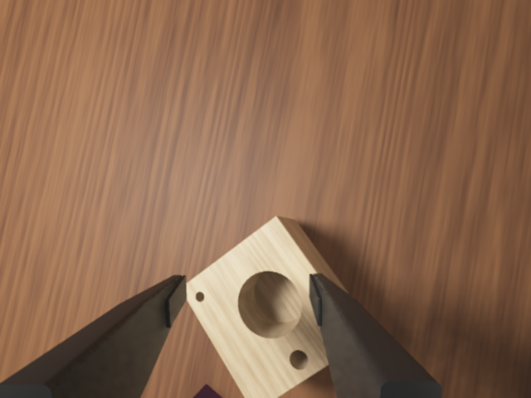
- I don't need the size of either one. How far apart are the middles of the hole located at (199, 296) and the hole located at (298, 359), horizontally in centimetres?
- 7.4 cm
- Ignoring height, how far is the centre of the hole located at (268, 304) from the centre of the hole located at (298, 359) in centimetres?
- 3.7 cm
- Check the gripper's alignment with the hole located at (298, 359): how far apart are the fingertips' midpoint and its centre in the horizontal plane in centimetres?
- 5.3 cm
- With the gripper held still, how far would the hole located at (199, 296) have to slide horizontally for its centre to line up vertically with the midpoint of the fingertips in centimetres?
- 4.8 cm
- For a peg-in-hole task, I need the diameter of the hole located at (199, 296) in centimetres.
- 0.7 cm
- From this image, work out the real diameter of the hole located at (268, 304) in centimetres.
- 4.2 cm
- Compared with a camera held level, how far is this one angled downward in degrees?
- 74°
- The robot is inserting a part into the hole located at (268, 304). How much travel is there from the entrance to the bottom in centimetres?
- 3.8 cm
